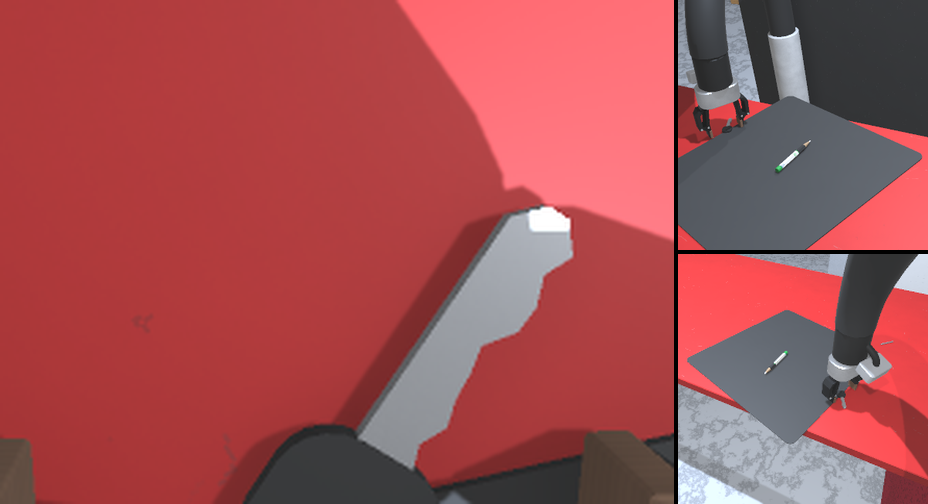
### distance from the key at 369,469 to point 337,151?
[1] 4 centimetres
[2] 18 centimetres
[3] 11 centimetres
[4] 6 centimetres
[1] 4 centimetres

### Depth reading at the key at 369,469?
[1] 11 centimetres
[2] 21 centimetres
[1] 11 centimetres

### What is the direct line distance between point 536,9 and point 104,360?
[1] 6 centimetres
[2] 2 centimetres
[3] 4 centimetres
[1] 6 centimetres

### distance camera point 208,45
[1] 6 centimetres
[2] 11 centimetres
[2] 11 centimetres

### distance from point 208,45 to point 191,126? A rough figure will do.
1 centimetre

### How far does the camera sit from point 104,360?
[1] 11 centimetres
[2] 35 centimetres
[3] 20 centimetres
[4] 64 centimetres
[1] 11 centimetres

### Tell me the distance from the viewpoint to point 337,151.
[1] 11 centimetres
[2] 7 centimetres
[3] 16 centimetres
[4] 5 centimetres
[1] 11 centimetres

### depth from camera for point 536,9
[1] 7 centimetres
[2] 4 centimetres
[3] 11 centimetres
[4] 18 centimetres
[3] 11 centimetres

